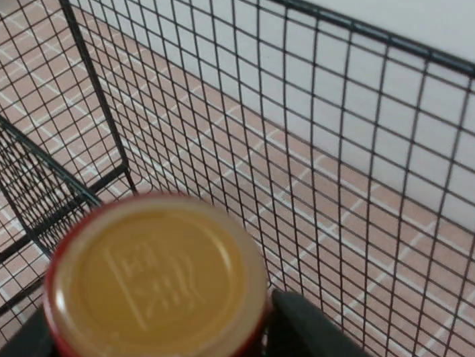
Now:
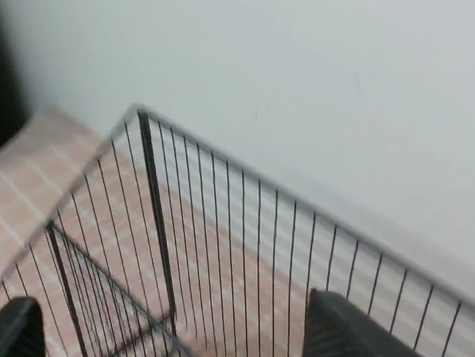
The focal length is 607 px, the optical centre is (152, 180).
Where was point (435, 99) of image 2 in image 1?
out of view
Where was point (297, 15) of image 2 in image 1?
out of view
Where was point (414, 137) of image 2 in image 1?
out of view
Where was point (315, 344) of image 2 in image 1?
on the gripper
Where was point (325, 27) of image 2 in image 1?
out of view
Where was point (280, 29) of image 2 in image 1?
out of view
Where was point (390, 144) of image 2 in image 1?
out of view
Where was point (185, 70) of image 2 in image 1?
out of view
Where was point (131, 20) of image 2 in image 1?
out of view
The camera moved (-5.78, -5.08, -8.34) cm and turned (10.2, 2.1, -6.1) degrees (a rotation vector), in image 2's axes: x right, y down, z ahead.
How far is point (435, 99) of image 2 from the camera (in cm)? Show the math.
Same point in image 1: out of view, so can't triangulate
Estimated depth ≈ 38.3 cm
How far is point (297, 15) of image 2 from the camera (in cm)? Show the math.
Same point in image 1: out of view, so can't triangulate
Estimated depth ≈ 44.8 cm
